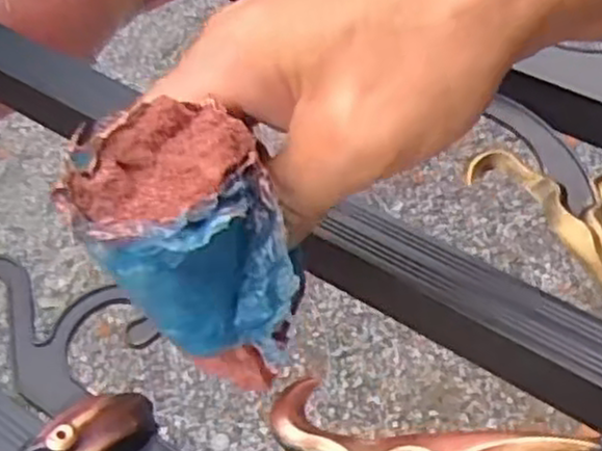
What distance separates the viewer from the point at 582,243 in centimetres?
30.2

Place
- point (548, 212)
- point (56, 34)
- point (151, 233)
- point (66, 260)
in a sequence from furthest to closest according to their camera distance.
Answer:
1. point (66, 260)
2. point (56, 34)
3. point (548, 212)
4. point (151, 233)

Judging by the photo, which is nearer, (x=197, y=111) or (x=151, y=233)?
(x=151, y=233)

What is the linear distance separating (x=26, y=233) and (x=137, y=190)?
101.3 cm

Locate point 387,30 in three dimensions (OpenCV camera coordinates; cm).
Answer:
(2.2, -5.0, 20.1)

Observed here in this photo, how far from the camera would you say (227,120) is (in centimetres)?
20.0

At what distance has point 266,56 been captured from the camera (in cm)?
20.7

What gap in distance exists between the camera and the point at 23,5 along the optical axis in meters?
0.508

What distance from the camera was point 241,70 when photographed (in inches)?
8.21

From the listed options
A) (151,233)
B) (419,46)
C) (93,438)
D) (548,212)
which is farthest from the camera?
(548,212)

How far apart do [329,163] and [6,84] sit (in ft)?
0.763

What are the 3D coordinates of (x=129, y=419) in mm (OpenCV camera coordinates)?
(-53, 60, 247)

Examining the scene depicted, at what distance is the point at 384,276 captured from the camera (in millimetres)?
291

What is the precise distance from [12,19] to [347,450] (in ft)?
1.246

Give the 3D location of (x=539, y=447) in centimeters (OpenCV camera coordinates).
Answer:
(7.5, 7.0, 24.7)

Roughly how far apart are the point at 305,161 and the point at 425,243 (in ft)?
0.313

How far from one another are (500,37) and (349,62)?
0.041 meters

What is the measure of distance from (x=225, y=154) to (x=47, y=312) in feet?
3.036

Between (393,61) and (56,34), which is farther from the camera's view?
(56,34)

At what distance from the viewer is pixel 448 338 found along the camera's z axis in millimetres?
285

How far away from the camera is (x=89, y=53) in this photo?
561 mm

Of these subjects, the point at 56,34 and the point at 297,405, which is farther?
the point at 56,34

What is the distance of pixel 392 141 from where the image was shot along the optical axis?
204 millimetres
